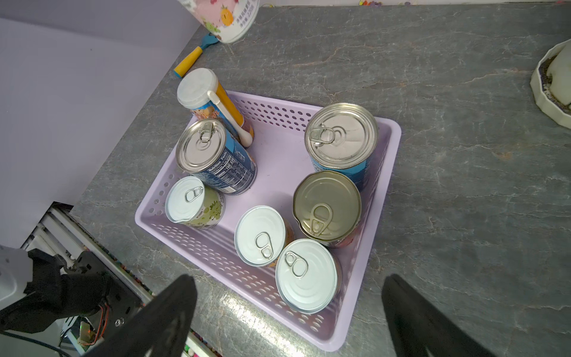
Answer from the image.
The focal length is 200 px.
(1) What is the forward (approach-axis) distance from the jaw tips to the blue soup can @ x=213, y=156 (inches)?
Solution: 7.7 inches
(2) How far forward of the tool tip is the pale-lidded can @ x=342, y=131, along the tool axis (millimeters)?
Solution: 172 millimeters
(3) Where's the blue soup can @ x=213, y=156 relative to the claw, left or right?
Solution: left
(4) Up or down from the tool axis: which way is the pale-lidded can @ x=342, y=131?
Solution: up
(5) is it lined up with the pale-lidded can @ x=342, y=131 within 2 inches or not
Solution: no
